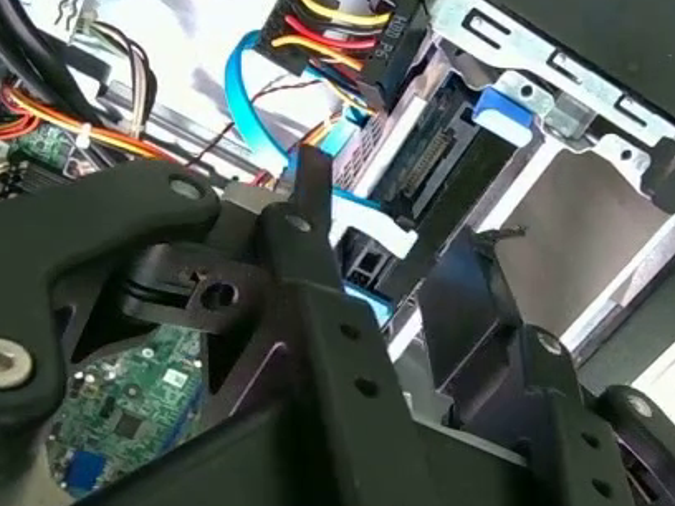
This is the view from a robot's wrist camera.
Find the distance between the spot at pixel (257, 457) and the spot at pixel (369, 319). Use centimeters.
2.8
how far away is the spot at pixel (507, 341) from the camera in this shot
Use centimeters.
12.2
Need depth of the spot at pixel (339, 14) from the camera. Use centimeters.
15.9
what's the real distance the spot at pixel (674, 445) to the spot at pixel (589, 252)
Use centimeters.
14.1
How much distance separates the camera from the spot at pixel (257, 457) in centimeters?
7.3
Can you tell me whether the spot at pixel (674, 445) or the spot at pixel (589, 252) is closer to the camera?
spot at pixel (674, 445)
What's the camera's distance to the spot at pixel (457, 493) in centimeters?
8.3
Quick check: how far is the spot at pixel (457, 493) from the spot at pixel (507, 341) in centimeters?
4.5
